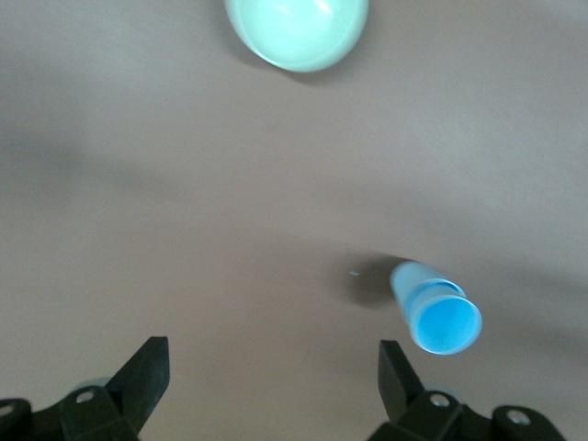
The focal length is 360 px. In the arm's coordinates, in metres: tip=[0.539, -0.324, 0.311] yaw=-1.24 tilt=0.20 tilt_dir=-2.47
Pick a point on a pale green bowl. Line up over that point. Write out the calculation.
Pale green bowl: at (296, 28)
Where the gripper would land: (272, 207)
Error right in the image ≈ 0.035 m
Error up in the image ≈ 0.209 m
Image right, in the arm's axes = (cos(yaw), sin(yaw)) = (cos(-1.24), sin(-1.24)) = (0.325, -0.946)
Image up, in the arm's axes = (-sin(yaw), cos(yaw)) = (0.946, 0.325)
Move = error right × image right + error up × image up = 0.035 × (0.325, -0.946) + 0.209 × (0.946, 0.325) = (0.209, 0.035) m
Target = tip + move = (0.539, -0.324) + (0.209, 0.035) = (0.748, -0.289) m
Length of the move = √(0.209² + 0.035²) = 0.212 m
Lined up already (within 0.02 m)? 0.212 ≥ 0.02, so no
